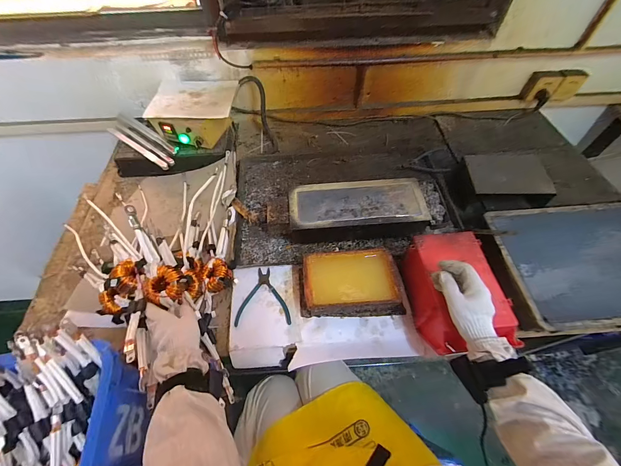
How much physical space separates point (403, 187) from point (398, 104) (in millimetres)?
527

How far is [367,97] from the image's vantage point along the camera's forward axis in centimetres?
103.3

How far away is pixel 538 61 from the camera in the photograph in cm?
96.4

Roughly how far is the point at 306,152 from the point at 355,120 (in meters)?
0.27

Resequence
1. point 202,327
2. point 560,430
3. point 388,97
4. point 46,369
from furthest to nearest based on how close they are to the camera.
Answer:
point 388,97 → point 202,327 → point 46,369 → point 560,430

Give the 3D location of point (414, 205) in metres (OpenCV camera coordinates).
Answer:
(0.262, -0.069, 0.703)

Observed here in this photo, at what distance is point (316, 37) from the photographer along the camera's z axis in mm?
857

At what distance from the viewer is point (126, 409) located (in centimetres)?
51.6

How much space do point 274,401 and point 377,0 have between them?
3.595 ft

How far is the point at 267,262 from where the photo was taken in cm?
70.7

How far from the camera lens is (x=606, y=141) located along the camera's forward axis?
124.3 centimetres

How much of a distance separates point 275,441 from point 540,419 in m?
0.45

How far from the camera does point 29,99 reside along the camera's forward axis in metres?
1.01

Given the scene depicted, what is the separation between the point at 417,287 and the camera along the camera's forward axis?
0.61 m

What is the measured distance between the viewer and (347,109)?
107.9 centimetres

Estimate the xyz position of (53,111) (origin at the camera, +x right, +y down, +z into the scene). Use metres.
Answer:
(-0.959, -0.454, 1.047)

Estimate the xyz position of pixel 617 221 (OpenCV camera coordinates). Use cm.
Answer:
(76.7, -2.9, 70.0)

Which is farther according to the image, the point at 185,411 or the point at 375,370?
the point at 375,370

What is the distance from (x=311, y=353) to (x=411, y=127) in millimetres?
894

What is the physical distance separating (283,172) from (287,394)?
2.042ft

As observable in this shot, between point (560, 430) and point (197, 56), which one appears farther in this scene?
point (197, 56)

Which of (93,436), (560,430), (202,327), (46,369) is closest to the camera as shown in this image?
(560,430)

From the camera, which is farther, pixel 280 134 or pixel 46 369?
pixel 280 134
